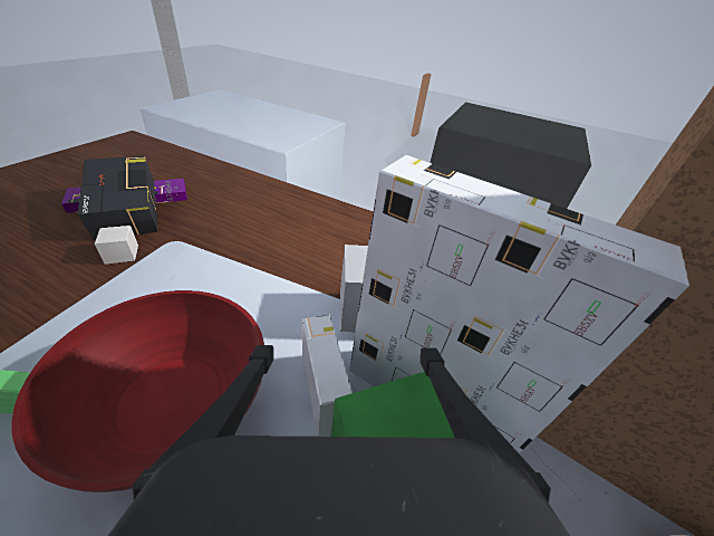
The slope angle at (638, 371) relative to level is 90 deg.
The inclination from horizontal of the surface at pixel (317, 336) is 0 deg.
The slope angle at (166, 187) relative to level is 0 deg.
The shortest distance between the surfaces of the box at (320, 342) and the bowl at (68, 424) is 1 in.
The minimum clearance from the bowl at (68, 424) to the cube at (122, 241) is 4 in.
